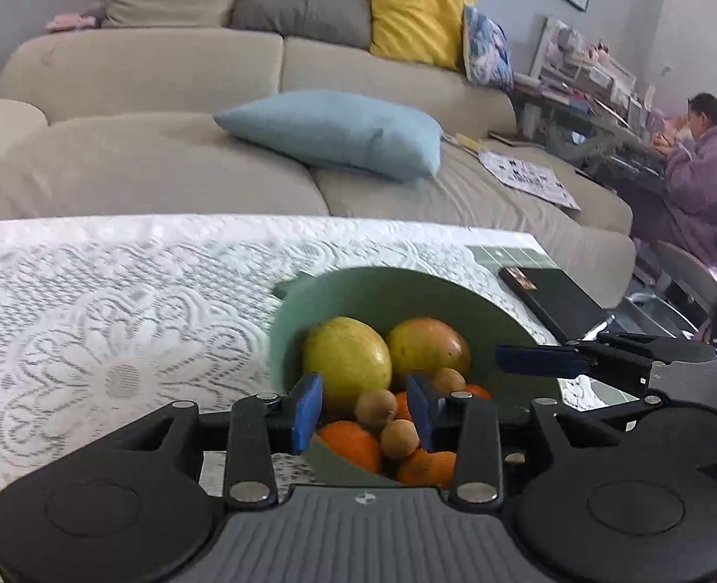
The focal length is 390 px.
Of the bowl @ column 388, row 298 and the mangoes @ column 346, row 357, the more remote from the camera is the bowl.
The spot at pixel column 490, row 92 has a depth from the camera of 1325 mm.
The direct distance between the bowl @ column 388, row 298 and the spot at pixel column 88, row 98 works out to 1132 mm.
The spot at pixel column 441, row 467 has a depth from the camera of 203 mm.
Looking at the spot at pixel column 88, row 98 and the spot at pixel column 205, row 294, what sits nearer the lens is the spot at pixel column 205, row 294.
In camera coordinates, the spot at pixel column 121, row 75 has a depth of 850 mm.
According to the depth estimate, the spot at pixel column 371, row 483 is 161 mm from the camera.
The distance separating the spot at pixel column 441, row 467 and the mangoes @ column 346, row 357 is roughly 93 mm.
